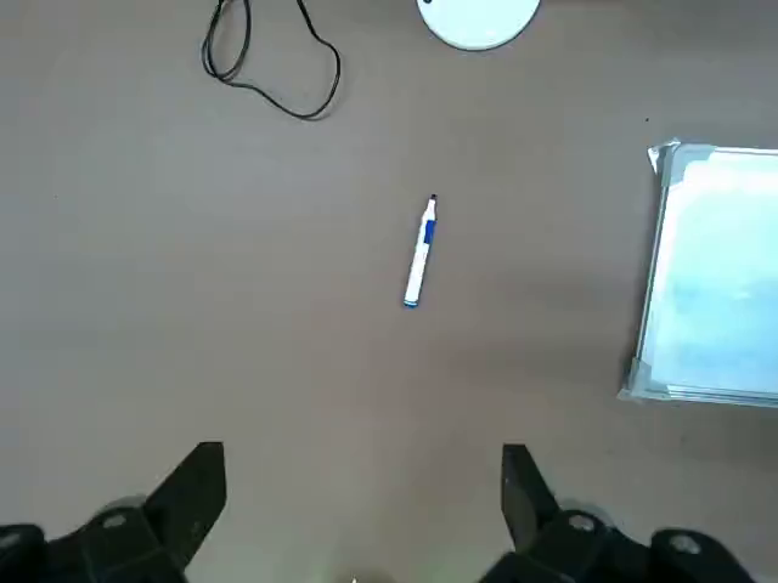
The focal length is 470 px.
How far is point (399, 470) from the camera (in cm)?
61.3
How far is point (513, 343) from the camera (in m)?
0.578
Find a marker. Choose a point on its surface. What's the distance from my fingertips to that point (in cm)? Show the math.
Where the fingertips would meet: pixel (366, 451), depth ≈ 15.6 cm
Marker: pixel (418, 252), depth ≈ 56.0 cm
Forward = object depth − fingertip depth = 56.0 − 15.6 = 40.4 cm
Right of the fingertips ≈ 4.1 cm
Down from the fingertips ≈ -10.5 cm
Total distance = √(forward² + right² + down²) = √(40.4² + 4.1² + (-10.5)²) = 41.9 cm
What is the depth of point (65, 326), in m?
0.612
